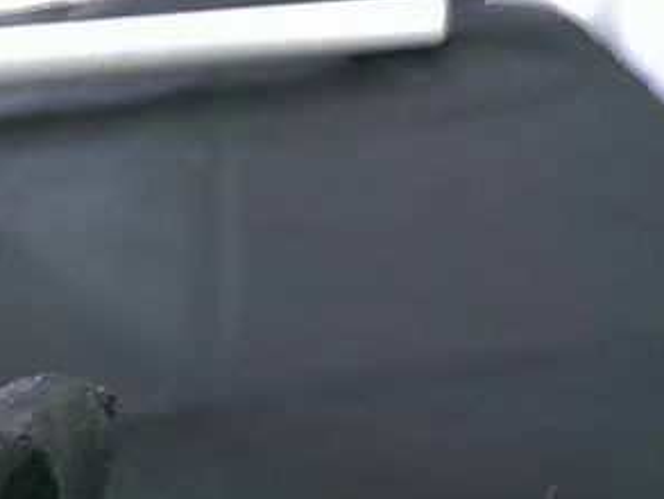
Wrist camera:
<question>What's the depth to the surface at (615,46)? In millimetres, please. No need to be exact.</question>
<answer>576</answer>
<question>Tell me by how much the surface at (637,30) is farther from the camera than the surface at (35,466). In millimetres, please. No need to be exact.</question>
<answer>462</answer>
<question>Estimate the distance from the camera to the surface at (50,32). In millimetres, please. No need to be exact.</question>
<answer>575</answer>
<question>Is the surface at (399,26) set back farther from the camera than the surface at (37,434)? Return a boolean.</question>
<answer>true</answer>
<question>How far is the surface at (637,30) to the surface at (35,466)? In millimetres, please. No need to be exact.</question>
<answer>524</answer>
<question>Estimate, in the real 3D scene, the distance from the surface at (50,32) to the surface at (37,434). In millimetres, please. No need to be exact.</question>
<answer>538</answer>
